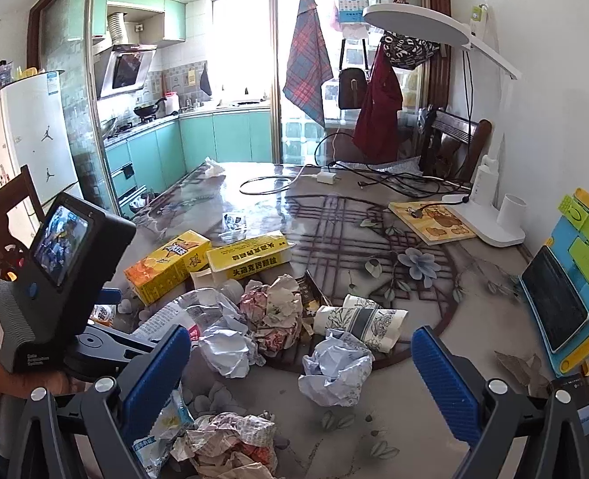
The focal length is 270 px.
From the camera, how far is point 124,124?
7.173ft

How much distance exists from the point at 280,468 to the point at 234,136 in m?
2.873

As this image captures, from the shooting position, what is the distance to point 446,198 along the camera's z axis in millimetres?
563

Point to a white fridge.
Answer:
[29, 131]

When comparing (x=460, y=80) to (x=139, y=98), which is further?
(x=139, y=98)

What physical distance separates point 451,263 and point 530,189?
0.992ft

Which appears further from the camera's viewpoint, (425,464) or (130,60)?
(130,60)

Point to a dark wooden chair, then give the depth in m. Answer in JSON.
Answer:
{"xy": [455, 138], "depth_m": 0.769}

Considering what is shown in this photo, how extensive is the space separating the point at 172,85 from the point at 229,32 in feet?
3.315

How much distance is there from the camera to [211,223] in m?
0.513

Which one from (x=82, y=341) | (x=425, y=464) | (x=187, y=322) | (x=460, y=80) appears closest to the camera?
(x=82, y=341)

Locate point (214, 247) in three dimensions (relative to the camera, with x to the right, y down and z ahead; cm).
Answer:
(-13.5, 1.2, 44.6)

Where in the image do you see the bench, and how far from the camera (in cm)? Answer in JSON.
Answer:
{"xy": [388, 427], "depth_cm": 19.4}

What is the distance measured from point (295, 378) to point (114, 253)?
204 mm

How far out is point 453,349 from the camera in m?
0.258

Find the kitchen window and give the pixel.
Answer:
[240,49]

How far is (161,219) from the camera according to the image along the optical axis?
542mm

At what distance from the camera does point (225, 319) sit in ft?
0.855

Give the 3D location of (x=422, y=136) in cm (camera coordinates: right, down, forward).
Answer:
(53.7, -44.4, 101.0)

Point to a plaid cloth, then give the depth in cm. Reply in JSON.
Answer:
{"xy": [309, 60], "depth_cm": 97.1}

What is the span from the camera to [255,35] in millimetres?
2455

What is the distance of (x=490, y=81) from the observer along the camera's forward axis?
53.8 centimetres

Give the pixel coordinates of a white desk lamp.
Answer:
(429, 25)
